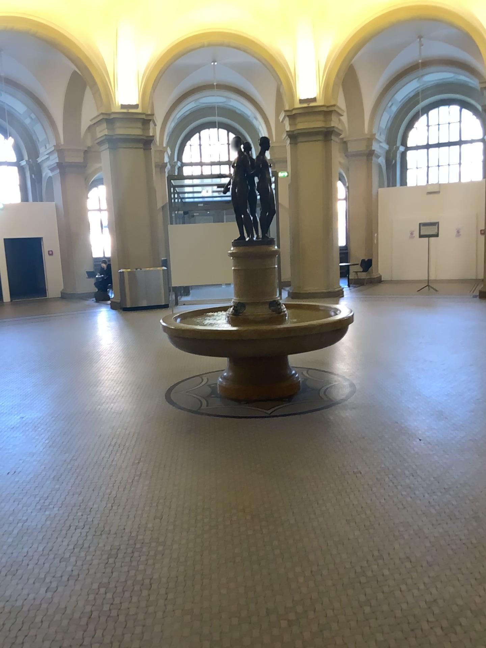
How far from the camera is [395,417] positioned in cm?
447

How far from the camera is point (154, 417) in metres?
4.71

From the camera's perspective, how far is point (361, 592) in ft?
7.57

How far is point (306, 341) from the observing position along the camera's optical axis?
15.7ft

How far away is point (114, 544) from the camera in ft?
9.09

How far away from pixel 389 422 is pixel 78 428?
259cm

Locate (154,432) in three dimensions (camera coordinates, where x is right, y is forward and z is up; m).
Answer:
(-0.71, 4.35, -0.94)

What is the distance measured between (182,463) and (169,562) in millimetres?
1163

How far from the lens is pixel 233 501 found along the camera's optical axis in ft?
10.4

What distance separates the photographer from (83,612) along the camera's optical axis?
227 cm

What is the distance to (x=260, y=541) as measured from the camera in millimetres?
2725

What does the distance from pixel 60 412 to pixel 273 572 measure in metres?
3.06

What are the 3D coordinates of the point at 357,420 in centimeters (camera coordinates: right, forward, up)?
(96, 447, -86)

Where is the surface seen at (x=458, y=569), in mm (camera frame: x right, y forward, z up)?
(983, 2439, -1149)

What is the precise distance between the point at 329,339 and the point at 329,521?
222 centimetres

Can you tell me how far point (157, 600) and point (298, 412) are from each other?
102 inches

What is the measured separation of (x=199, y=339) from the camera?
16.0 feet

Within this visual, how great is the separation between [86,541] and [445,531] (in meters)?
1.86
